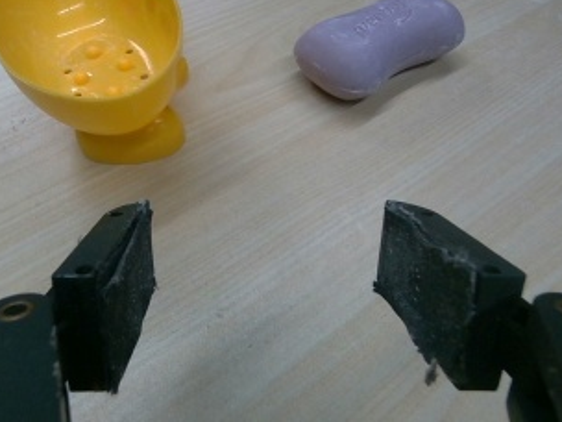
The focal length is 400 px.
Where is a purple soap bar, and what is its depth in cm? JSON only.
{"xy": [379, 39], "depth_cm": 19.1}
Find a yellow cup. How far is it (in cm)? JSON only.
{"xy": [87, 56], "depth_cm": 19.1}
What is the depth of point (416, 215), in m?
0.09
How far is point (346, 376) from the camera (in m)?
0.13
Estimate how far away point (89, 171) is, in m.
0.18
